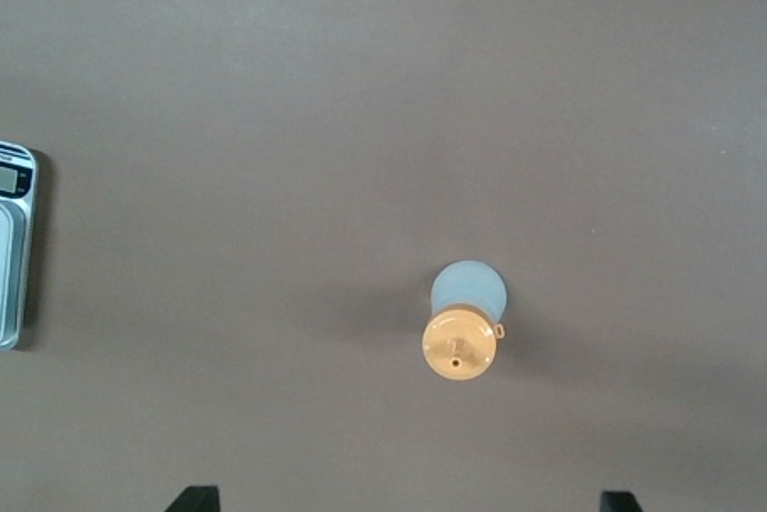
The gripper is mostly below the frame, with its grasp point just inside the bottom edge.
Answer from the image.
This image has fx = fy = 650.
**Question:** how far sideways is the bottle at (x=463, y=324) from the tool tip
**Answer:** Right: 1.7 cm.

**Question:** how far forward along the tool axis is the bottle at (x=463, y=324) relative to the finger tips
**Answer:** Roughly 29.9 cm.

